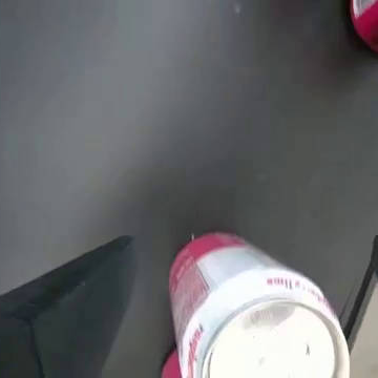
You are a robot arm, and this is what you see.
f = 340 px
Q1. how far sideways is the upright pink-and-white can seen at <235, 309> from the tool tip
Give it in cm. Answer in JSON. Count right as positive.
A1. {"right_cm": -0.5}

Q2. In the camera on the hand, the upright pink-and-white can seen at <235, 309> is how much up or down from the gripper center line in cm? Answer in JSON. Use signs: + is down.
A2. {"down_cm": 2.6}

